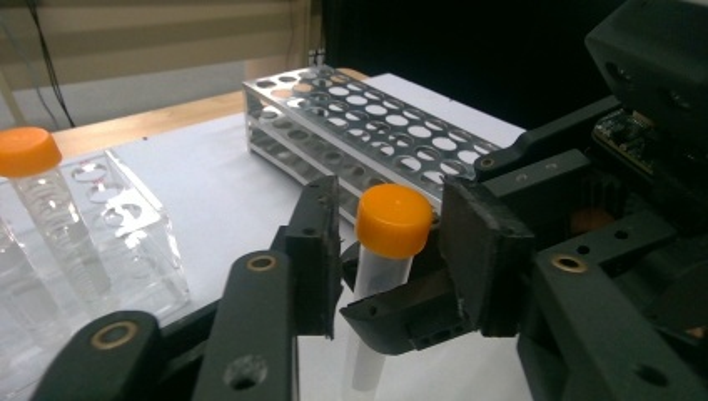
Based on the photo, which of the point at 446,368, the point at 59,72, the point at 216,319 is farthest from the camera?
the point at 59,72

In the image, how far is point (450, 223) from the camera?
0.307 ft

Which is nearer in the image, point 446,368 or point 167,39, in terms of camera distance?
point 446,368

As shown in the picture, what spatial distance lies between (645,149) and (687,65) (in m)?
0.027

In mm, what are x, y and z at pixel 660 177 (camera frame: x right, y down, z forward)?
(87, -6, 102)

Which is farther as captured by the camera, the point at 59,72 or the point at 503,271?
the point at 59,72

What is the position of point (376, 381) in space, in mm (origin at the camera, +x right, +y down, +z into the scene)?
(9, 72, 144)

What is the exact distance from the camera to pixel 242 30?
1529 millimetres

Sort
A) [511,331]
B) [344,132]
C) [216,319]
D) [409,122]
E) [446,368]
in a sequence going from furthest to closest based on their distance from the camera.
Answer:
1. [409,122]
2. [344,132]
3. [446,368]
4. [511,331]
5. [216,319]

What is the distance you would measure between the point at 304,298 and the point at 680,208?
0.332 feet

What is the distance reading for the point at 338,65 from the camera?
4.820 ft

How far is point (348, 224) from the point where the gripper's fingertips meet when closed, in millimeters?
191

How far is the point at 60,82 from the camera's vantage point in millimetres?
1218

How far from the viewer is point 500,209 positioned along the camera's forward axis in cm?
7.8

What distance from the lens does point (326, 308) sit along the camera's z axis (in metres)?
0.080

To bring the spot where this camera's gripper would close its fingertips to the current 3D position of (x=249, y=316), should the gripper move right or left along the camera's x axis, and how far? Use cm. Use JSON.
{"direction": "left", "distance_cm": 2.6}

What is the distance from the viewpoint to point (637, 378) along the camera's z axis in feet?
0.145

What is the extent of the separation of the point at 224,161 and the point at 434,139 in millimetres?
204

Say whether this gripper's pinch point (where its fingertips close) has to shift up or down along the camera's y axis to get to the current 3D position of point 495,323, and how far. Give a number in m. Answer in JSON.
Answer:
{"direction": "down", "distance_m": 0.024}

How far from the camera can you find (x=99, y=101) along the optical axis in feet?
4.374

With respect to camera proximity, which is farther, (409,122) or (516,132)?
(516,132)

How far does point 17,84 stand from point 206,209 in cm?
133.7

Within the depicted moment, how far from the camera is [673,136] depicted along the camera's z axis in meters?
0.109

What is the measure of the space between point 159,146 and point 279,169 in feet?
0.415

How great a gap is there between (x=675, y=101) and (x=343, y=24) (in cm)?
144.4

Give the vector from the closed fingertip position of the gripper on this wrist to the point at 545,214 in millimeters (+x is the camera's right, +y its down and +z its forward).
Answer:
(62, 3, 23)

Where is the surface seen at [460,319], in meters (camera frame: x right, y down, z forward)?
(0.031, 0.035, 0.107)
